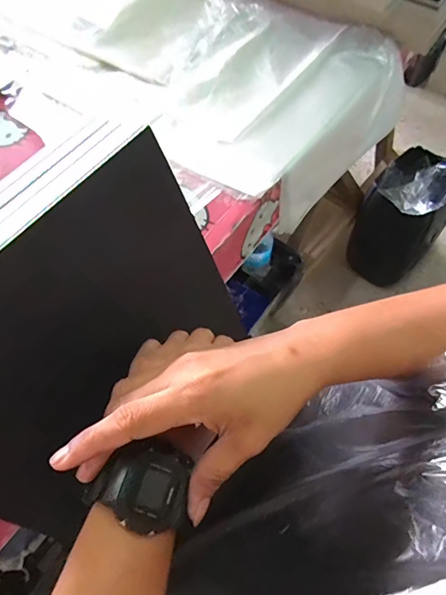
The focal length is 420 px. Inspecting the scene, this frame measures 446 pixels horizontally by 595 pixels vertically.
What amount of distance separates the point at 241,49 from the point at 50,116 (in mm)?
288

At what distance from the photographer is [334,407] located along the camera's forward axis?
0.36 m

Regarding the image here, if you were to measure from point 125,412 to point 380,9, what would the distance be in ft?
2.14

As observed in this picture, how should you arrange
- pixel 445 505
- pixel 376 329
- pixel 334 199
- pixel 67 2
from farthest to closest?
1. pixel 334 199
2. pixel 67 2
3. pixel 376 329
4. pixel 445 505

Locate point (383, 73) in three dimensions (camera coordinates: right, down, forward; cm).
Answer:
(23.7, -32.7, 63.1)

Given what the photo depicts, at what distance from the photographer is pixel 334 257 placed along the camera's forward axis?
52.96 inches

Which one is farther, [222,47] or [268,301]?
[268,301]

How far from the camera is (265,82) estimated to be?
0.61 m

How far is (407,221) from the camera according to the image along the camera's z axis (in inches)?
46.35

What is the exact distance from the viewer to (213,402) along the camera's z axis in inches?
8.40

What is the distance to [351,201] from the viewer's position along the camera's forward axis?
1.26 metres

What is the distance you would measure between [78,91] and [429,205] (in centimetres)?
97.0

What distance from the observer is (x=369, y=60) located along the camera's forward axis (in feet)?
2.02

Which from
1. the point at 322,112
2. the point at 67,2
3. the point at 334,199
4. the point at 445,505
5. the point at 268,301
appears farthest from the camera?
the point at 334,199

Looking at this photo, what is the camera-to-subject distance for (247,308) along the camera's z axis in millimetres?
1030

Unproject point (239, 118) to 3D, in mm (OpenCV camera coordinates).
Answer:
(23, -241, 585)

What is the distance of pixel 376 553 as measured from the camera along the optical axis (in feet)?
0.70

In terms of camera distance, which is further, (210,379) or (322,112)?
(322,112)

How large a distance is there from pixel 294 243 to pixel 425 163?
0.45 metres

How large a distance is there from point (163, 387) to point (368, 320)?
0.14m

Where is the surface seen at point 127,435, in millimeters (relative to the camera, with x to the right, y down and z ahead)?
(-47, 68, 204)

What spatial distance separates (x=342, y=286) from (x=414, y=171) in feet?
1.32
